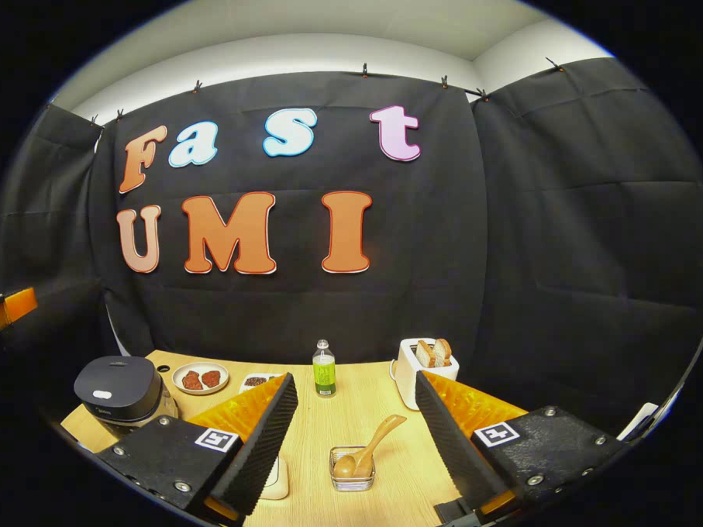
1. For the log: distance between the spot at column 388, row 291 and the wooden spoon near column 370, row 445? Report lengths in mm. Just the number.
651
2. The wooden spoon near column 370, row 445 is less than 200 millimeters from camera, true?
no
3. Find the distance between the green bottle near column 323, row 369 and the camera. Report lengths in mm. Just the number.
613
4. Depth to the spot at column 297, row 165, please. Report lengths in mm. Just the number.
810
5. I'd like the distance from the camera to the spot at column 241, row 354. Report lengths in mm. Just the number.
874
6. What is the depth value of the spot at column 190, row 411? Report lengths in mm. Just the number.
452
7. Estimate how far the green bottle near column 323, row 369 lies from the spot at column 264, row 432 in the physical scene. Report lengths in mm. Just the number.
590
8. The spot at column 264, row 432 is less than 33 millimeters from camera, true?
no
